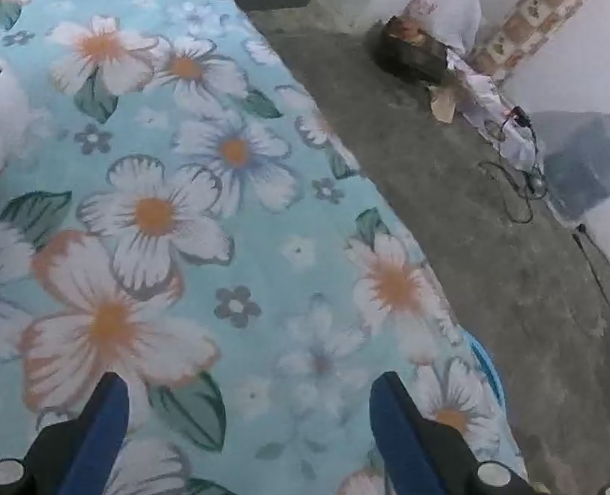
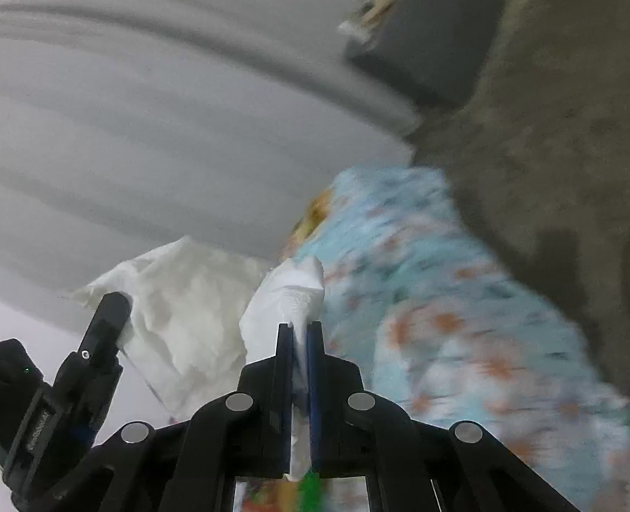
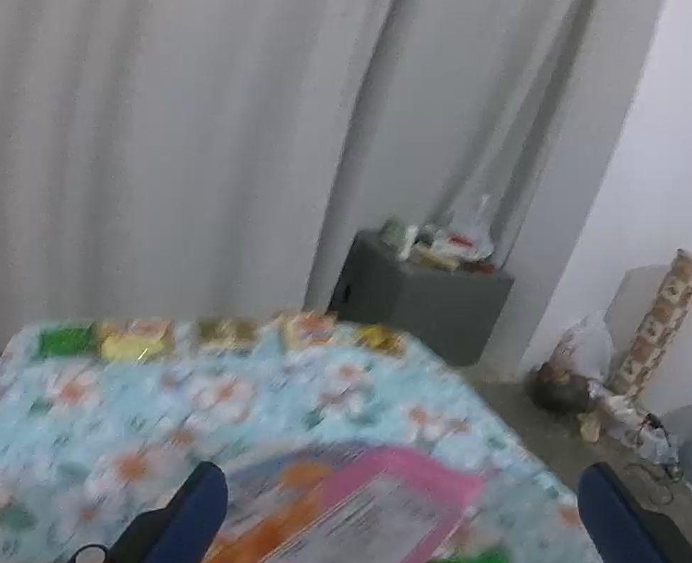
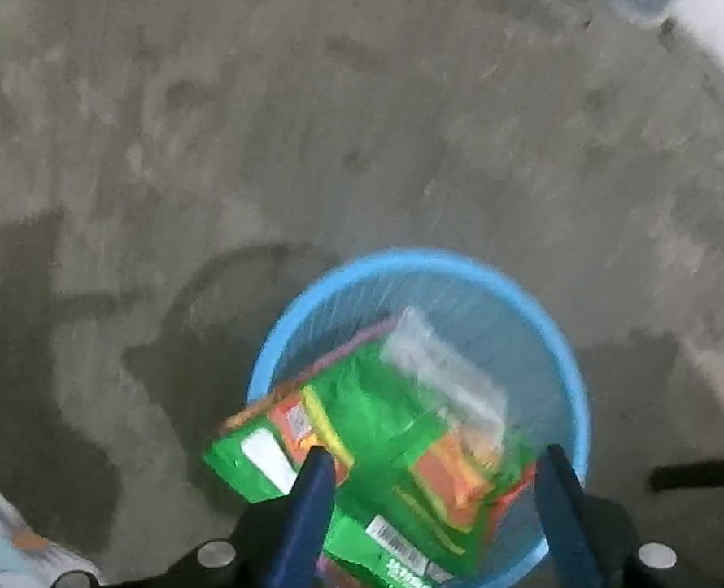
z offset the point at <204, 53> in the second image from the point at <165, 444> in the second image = 0.906 metres
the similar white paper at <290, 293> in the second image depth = 0.141 metres
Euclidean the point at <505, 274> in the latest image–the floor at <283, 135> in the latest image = 0.325 metres
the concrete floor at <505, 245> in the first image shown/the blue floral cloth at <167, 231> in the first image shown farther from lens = The concrete floor
